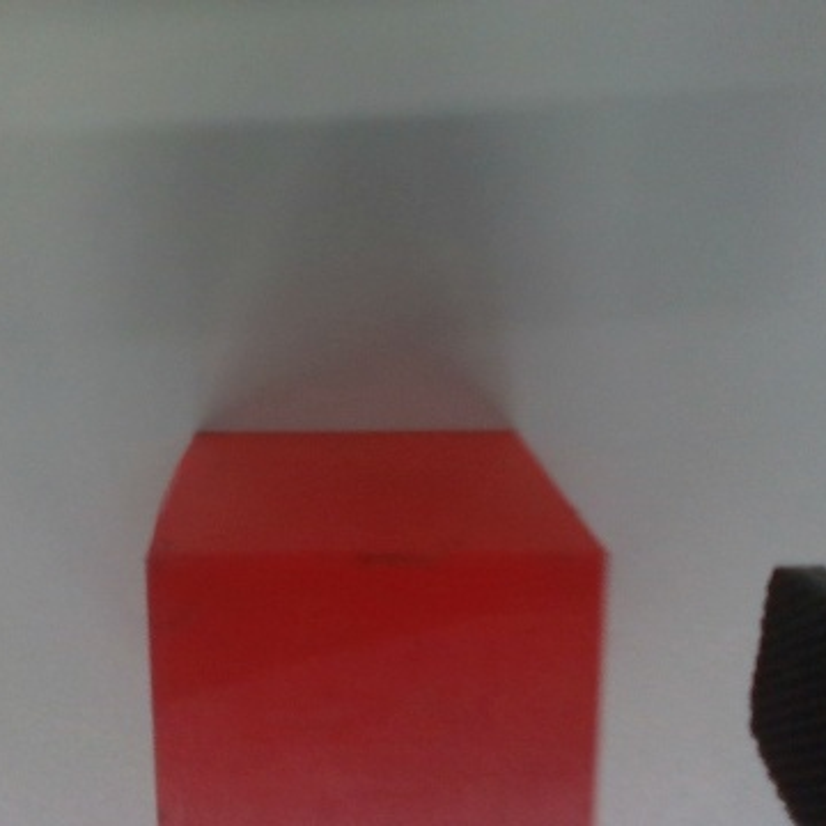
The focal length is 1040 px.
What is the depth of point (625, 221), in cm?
14.5
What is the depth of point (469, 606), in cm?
10.8
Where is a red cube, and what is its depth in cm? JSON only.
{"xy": [370, 620], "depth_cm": 10.8}
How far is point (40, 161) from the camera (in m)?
0.145
